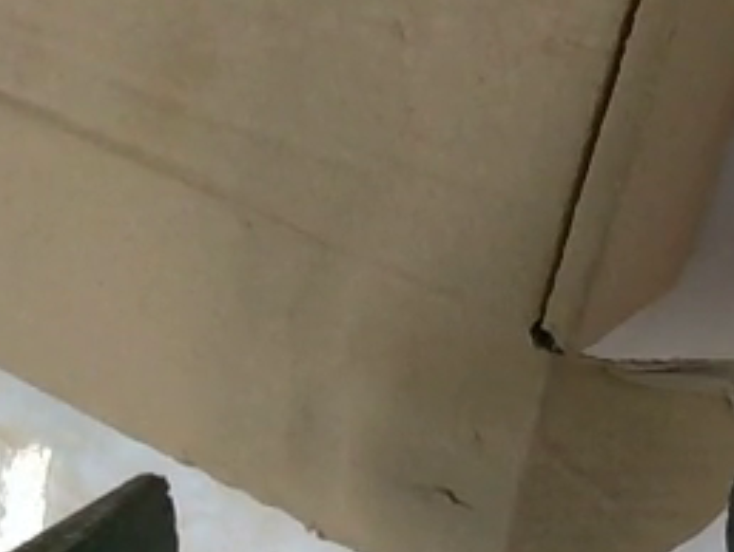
Tell me the distance from the viewpoint to the point at (368, 317). A rough figure will do.
Answer:
15 centimetres
Tell me the distance from the viewpoint to the point at (49, 473). A rough figure will do.
Answer:
27 centimetres
Tell me the distance from the viewpoint to the point at (553, 507). A rough figure will do.
Answer:
15 centimetres
Tell me the distance from the viewpoint to the point at (601, 476). A rough figure will do.
Answer:
15 centimetres
Tell me the distance from the viewpoint to the point at (422, 248). A rough figure will do.
Answer:
15 centimetres
Tell me the distance from the viewpoint to the point at (379, 382). A rough figure will do.
Answer:
15 centimetres
I'd like the distance from the camera to the point at (186, 382). A rough figure will do.
Answer:
17 centimetres
What's the straight distance from the point at (601, 476) over to the point at (368, 317)? A rough figure will do.
Answer:
4 centimetres
